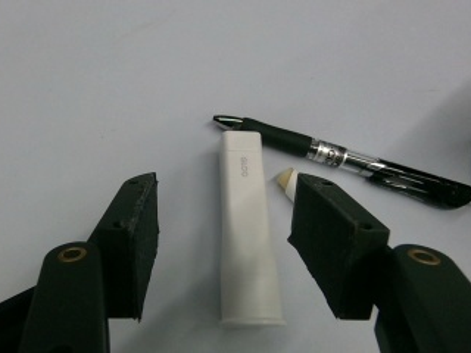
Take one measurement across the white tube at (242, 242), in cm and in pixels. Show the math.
Real size: about 8.7 cm
Edge pixels: (228, 131), (254, 325)
Apparent size = sqrt((254 - 228)^2 + (325 - 131)^2) = 196 px
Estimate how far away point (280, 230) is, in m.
0.158
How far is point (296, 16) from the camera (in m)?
0.228
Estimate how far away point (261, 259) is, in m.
0.128
